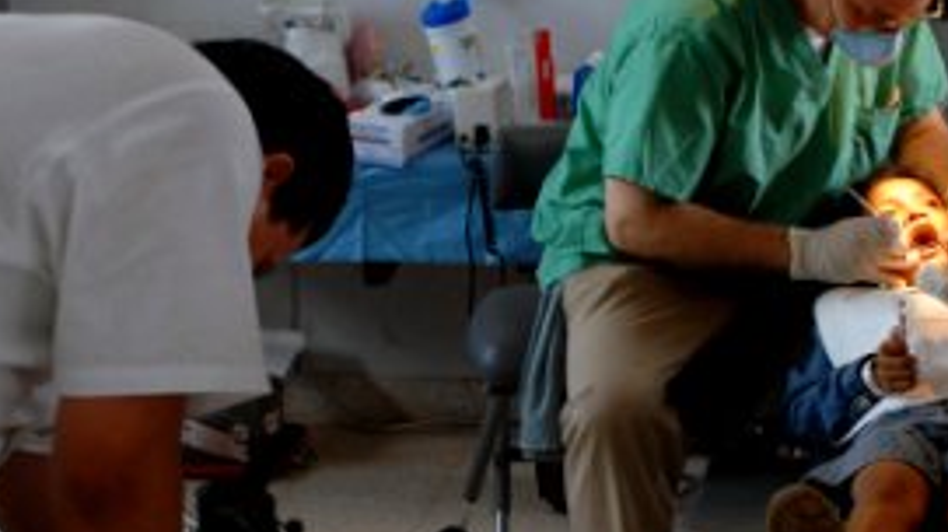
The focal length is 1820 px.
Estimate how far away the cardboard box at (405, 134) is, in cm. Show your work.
Edge pixels: (350, 130), (450, 130)
Real size ~ 17.8 cm
Size in pixels = 450 - 350 = 100 px
Distance = focal length * real size / size in pixels = 1820 * 17.8 / 100 = 324.0 cm
